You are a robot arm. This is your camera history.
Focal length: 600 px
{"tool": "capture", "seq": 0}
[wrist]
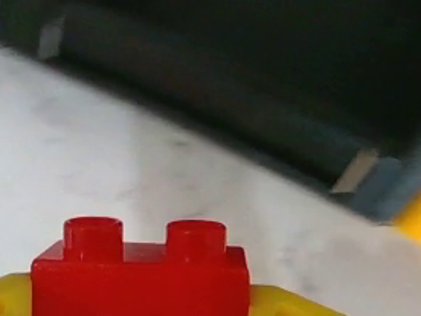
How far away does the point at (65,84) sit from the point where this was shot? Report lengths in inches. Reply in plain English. The point at (65,84) has a depth from the camera of 7.9 inches.
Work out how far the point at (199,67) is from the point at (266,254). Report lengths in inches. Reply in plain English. The real-world distance between the point at (199,67) and the point at (266,254) is approximately 2.8 inches.
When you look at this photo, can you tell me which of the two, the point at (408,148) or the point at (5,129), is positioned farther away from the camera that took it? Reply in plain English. Between the point at (408,148) and the point at (5,129), the more distant from the lens is the point at (5,129).
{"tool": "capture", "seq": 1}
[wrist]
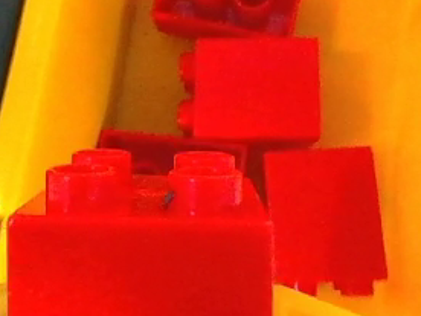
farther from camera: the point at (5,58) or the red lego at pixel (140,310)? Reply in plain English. Measured from the camera, the farther of the point at (5,58) and the red lego at pixel (140,310) is the point at (5,58).
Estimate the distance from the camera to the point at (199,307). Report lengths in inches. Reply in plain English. From the lens, the point at (199,307) is about 2.7 inches away.
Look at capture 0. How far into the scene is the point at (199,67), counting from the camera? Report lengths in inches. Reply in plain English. The depth at the point at (199,67) is 6.2 inches.
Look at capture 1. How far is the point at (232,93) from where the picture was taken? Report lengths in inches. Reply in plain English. The distance from the camera to the point at (232,93) is 7.4 inches.
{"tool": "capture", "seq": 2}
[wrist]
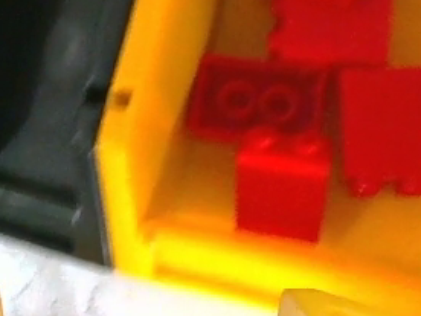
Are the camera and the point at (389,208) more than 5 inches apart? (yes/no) Yes.
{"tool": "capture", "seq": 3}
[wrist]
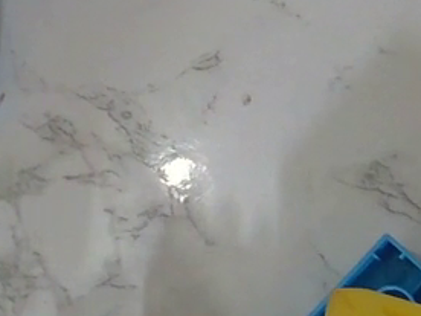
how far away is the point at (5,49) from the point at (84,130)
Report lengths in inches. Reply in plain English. Going straight from the point at (84,130) to the point at (5,49) covers 3.0 inches.
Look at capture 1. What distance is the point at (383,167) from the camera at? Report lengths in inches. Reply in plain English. The distance from the camera to the point at (383,167) is 8.3 inches.
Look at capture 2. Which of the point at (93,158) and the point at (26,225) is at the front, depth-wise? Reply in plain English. The point at (93,158) and the point at (26,225) differ in depth, and the closer of them is the point at (93,158).
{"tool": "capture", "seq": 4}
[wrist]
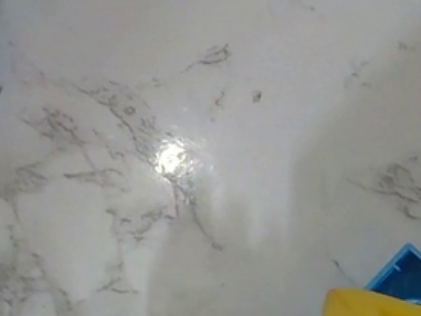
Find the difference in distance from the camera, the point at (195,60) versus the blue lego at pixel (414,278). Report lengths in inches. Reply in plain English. Measured from the camera, the point at (195,60) sits behind the blue lego at pixel (414,278) by 2.6 inches.
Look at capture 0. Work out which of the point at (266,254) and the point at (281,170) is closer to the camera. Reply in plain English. Of the two, the point at (266,254) and the point at (281,170), the one nearest the camera is the point at (281,170).
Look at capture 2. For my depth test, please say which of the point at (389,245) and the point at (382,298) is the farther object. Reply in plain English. Between the point at (382,298) and the point at (389,245), the one that lies farther from the camera is the point at (389,245).
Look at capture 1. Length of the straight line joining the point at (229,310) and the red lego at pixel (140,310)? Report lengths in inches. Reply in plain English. Between the point at (229,310) and the red lego at pixel (140,310), the distance is 0.4 inches.
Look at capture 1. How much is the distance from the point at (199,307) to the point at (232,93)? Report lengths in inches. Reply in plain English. Going straight from the point at (199,307) to the point at (232,93) covers 4.9 inches.
